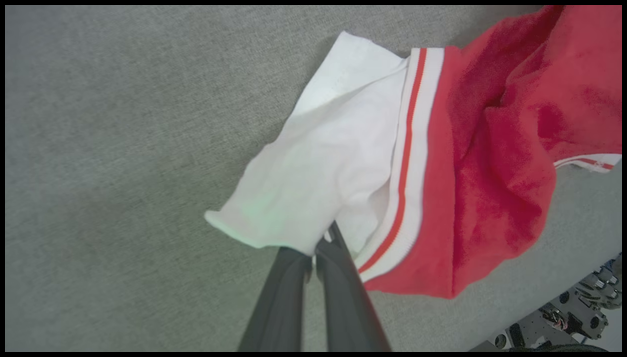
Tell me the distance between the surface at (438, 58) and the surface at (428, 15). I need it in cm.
~3.5 cm
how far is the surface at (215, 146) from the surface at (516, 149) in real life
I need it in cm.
roughly 16.3 cm
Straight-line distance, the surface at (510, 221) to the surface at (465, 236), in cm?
Estimated: 2.5 cm.
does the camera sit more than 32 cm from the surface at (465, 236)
no
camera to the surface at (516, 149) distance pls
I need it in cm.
Roughly 12.5 cm.
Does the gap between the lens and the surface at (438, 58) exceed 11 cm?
yes
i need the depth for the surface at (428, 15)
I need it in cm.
Around 15.3 cm.
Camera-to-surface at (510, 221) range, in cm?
That's 13.7 cm.
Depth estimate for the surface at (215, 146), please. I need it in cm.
It's about 13.9 cm away.
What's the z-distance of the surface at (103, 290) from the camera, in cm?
Approximately 13.5 cm.
